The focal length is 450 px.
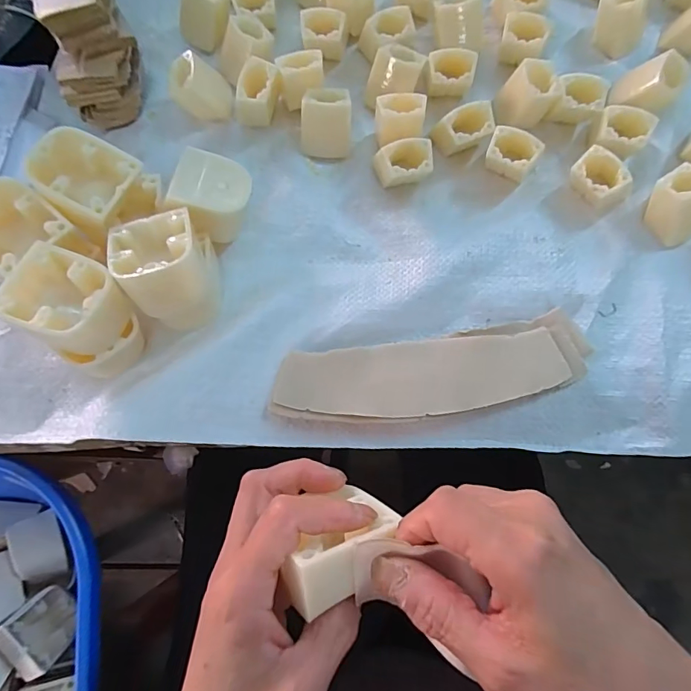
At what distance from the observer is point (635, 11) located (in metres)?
0.36

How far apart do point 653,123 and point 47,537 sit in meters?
0.59

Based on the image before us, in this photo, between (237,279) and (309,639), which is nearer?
(309,639)

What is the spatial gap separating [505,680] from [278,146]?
364 millimetres

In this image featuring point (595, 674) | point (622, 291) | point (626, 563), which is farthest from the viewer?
point (626, 563)

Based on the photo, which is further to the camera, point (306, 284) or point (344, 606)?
point (306, 284)

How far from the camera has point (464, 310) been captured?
315mm

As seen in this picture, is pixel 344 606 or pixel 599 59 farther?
pixel 599 59

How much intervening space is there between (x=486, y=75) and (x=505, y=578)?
1.329 ft

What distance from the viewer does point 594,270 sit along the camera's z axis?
0.32 meters

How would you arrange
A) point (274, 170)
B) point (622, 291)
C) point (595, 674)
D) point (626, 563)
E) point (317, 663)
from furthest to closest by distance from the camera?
point (626, 563)
point (274, 170)
point (622, 291)
point (317, 663)
point (595, 674)

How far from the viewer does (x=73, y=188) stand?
0.936 feet

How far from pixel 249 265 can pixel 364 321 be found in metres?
0.10

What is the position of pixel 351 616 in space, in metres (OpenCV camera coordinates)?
(0.002, 0.115, 0.191)

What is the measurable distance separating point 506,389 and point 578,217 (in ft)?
0.48

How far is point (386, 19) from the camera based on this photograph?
0.36 metres

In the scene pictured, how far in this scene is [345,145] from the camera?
354 mm

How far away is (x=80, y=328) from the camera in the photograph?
246mm

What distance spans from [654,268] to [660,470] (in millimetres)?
835

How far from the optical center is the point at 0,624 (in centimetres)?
36.6

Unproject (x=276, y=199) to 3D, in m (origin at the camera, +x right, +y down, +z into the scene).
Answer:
(-0.053, -0.112, 0.345)

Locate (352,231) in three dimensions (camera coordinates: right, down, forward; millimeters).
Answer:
(5, -85, 337)

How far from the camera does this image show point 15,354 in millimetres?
311
